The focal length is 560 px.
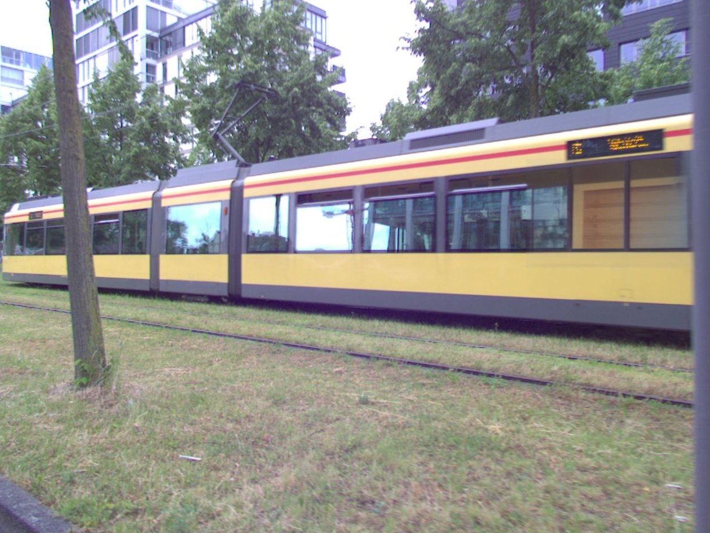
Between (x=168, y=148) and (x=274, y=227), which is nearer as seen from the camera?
(x=274, y=227)

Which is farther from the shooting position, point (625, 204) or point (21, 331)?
point (21, 331)

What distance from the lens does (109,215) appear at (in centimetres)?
1654

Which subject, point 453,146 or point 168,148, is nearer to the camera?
point 453,146

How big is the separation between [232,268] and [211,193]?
1.96 meters

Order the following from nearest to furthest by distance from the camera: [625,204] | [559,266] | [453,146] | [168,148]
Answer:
[625,204] < [559,266] < [453,146] < [168,148]

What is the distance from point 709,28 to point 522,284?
22.4 ft

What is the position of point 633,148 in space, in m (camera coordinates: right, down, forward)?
(3.72, -1.54, 7.64)

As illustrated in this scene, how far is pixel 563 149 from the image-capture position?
819cm

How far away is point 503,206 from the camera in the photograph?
879 cm

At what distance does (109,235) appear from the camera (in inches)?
650

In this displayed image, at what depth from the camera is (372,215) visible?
13.2m

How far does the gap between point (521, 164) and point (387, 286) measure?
3.10 meters

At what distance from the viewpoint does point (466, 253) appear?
30.1 feet

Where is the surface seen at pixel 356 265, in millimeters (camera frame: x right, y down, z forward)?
(26, -31, 10584)

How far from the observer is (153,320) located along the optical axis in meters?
10.8

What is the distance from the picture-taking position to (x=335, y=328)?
9764 millimetres

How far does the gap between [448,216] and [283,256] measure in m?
3.68

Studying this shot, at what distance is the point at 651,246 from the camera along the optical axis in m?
7.50

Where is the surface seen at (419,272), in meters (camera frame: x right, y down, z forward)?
(1.10, 0.10, 9.73)

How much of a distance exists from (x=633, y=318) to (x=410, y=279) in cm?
353

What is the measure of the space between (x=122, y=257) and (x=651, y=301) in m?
13.6

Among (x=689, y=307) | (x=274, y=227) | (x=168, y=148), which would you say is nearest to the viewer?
(x=689, y=307)
